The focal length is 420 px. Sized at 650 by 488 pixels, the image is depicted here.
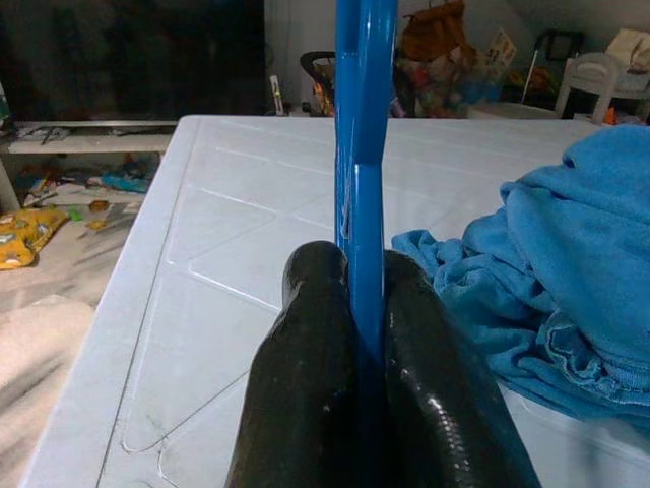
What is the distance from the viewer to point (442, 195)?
446 mm

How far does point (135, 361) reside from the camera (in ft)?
0.732

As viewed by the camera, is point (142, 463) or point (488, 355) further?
point (488, 355)

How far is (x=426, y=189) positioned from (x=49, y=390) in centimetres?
112.7

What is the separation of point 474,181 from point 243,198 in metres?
0.277

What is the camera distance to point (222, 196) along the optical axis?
41.5 cm

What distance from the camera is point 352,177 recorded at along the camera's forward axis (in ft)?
0.254

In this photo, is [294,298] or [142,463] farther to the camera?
[142,463]

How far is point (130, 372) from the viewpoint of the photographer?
0.709 feet

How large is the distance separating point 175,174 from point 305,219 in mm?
181

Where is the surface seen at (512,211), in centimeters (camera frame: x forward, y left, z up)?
(23.6, -10.8, 2.0)

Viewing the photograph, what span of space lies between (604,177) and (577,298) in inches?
3.68

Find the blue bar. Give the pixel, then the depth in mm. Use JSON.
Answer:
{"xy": [360, 153], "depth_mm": 76}

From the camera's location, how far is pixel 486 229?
0.245m

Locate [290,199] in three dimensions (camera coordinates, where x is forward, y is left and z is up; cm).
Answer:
(41.8, 3.6, 4.7)

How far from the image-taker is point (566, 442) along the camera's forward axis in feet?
0.625

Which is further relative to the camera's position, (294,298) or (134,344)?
(134,344)

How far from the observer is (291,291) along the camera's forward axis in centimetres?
7.6
